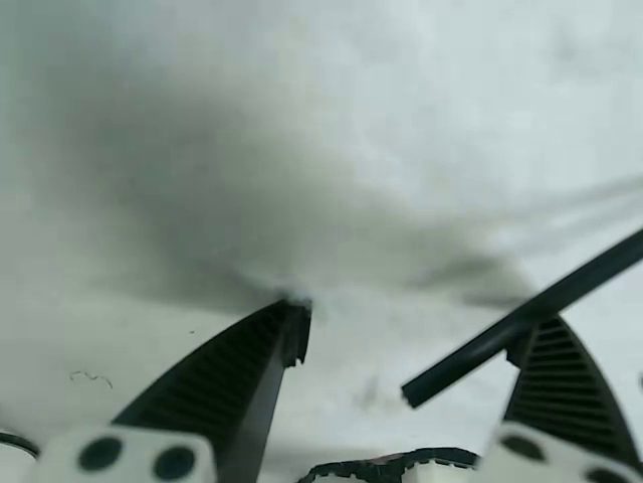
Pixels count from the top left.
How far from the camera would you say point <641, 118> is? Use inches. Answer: 4.0 inches
